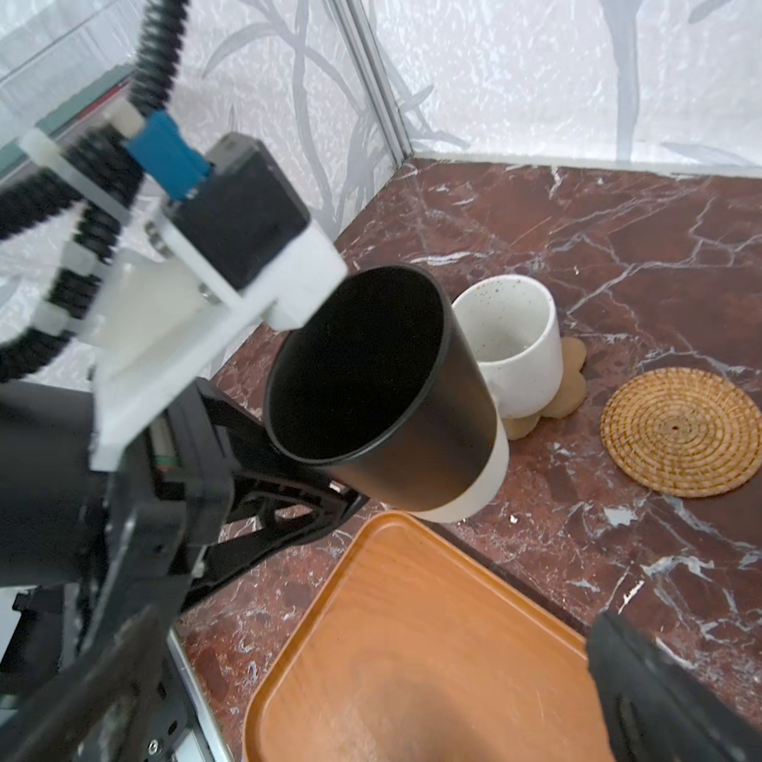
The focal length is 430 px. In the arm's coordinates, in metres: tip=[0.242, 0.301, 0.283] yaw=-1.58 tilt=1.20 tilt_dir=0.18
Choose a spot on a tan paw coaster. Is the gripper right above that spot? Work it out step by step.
Tan paw coaster: at (566, 388)
Going straight down, the gripper lands at: (542, 717)
Error right in the picture ≈ 0.081 m
Error up in the picture ≈ 0.227 m
Picture right, in the arm's axes = (cos(yaw), sin(yaw)) = (cos(-1.58), sin(-1.58)) = (-0.009, -1.000)
Picture up, in the arm's axes = (-sin(yaw), cos(yaw)) = (1.000, -0.009)
Move = error right · picture right + error up · picture up = 0.081 · (-0.009, -1.000) + 0.227 · (1.000, -0.009) = (0.226, -0.083) m
Goal = tip + move = (0.242, 0.301) + (0.226, -0.083) = (0.468, 0.218) m
Length of the move = √(0.226² + (-0.083)²) = 0.241 m
Lined up (within 0.02 m)? 0.241 ≥ 0.02, so no
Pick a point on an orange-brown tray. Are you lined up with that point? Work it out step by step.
Orange-brown tray: at (420, 646)
Going straight down, the gripper lands at: (542, 717)
Error right in the picture ≈ -0.081 m
Error up in the picture ≈ 0.045 m
Picture right, in the arm's axes = (cos(yaw), sin(yaw)) = (cos(-1.58), sin(-1.58)) = (-0.009, -1.000)
Picture up, in the arm's axes = (-sin(yaw), cos(yaw)) = (1.000, -0.009)
Move = error right · picture right + error up · picture up = -0.081 · (-0.009, -1.000) + 0.045 · (1.000, -0.009) = (0.046, 0.081) m
Goal = tip + move = (0.242, 0.301) + (0.046, 0.081) = (0.288, 0.382) m
Length of the move = √(0.046² + 0.081²) = 0.093 m
Lined up (within 0.02 m)? 0.093 ≥ 0.02, so no
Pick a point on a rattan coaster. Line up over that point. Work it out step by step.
Rattan coaster: at (684, 433)
Going straight down, the gripper lands at: (542, 717)
Error right in the picture ≈ 0.150 m
Error up in the picture ≈ 0.162 m
Picture right, in the arm's axes = (cos(yaw), sin(yaw)) = (cos(-1.58), sin(-1.58)) = (-0.009, -1.000)
Picture up, in the arm's axes = (-sin(yaw), cos(yaw)) = (1.000, -0.009)
Move = error right · picture right + error up · picture up = 0.150 · (-0.009, -1.000) + 0.162 · (1.000, -0.009) = (0.161, -0.151) m
Goal = tip + move = (0.242, 0.301) + (0.161, -0.151) = (0.403, 0.150) m
Length of the move = √(0.161² + (-0.151)²) = 0.221 m
Lined up to begin with (within 0.02 m)? 0.221 ≥ 0.02, so no
